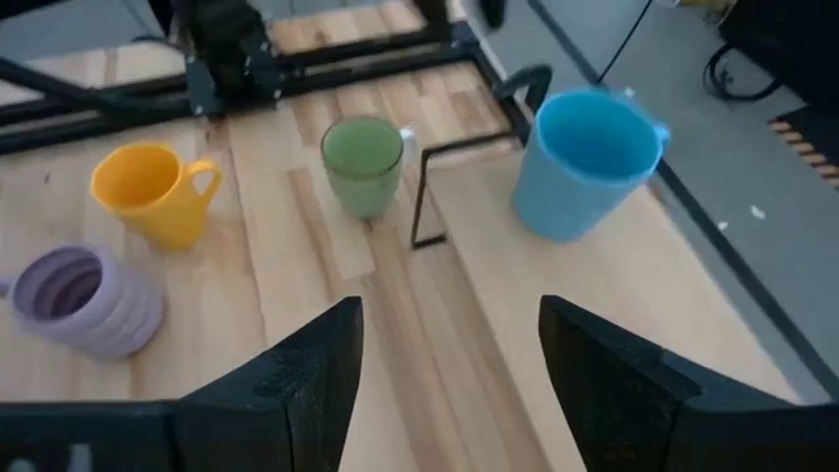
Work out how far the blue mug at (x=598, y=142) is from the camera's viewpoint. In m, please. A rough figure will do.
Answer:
0.34
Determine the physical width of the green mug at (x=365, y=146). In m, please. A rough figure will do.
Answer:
0.09
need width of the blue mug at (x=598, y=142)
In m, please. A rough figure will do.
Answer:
0.08
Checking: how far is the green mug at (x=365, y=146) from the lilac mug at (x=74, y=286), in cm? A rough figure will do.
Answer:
32
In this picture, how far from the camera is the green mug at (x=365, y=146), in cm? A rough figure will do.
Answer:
49
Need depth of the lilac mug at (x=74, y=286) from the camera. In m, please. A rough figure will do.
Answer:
0.40
